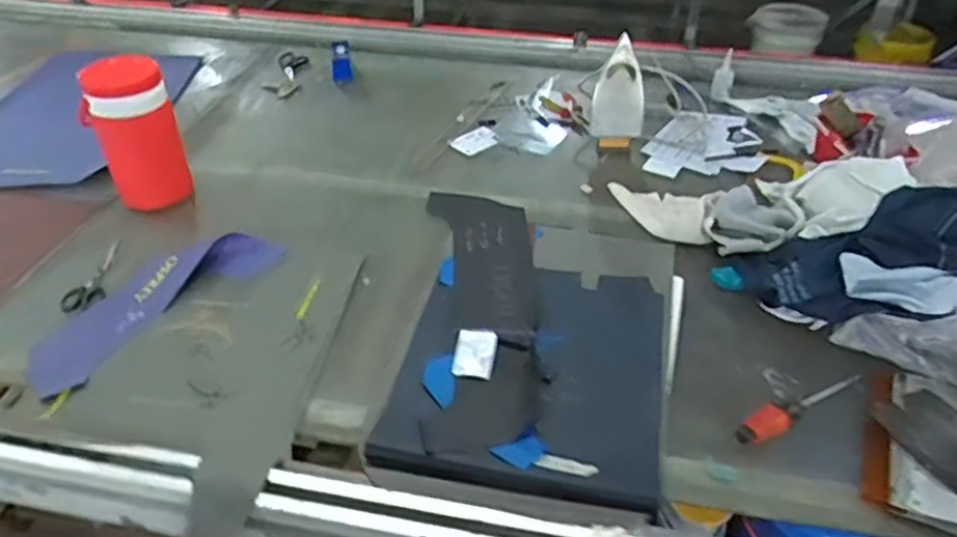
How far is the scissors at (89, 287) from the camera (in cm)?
115.4
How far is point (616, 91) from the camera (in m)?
1.458
